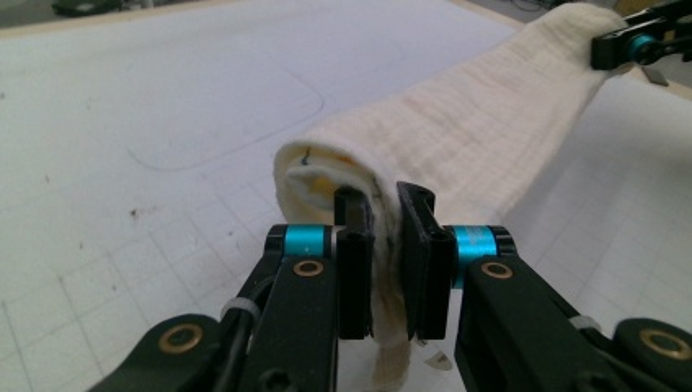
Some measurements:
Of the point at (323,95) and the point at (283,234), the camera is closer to the point at (283,234).
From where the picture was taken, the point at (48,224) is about 176 millimetres away.
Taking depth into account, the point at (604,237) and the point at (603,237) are 1 millimetre apart.
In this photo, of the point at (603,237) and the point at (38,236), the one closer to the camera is the point at (38,236).
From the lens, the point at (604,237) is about 216 millimetres away.
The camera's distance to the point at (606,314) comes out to 178 millimetres.
